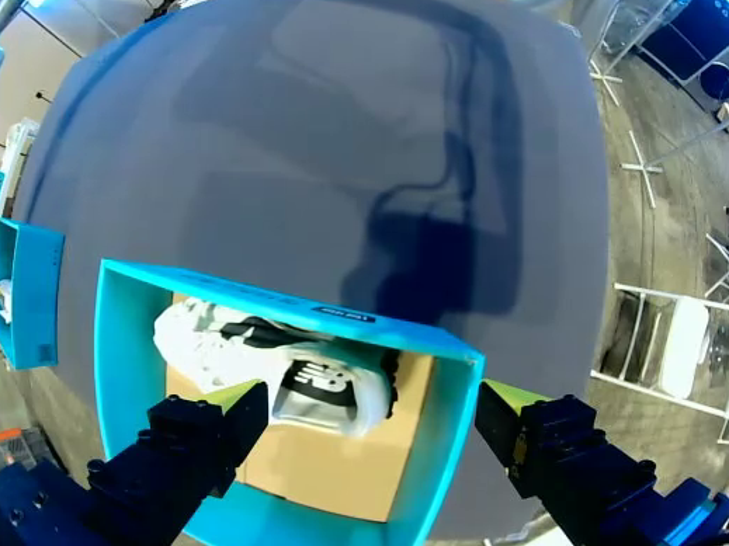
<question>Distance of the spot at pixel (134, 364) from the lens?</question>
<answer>I'd say 27.9 cm.</answer>
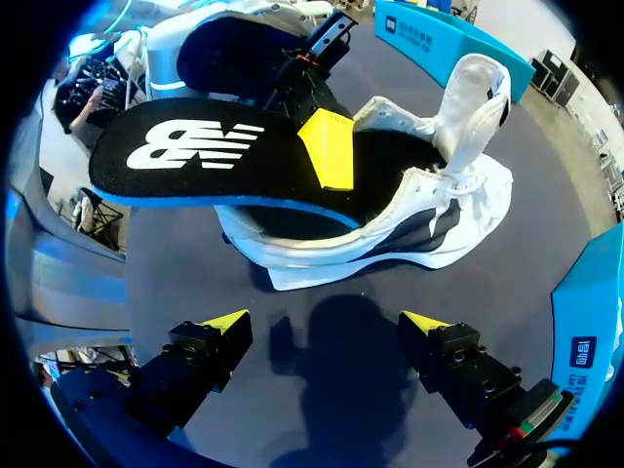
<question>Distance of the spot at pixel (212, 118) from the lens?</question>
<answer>I'd say 6.1 cm.</answer>
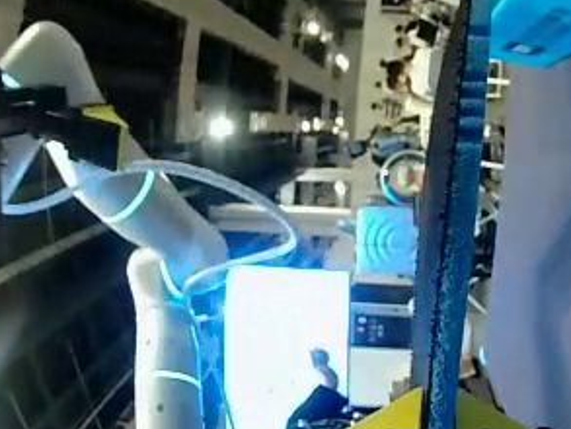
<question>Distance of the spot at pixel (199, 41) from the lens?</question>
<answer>I'd say 635.8 cm.</answer>
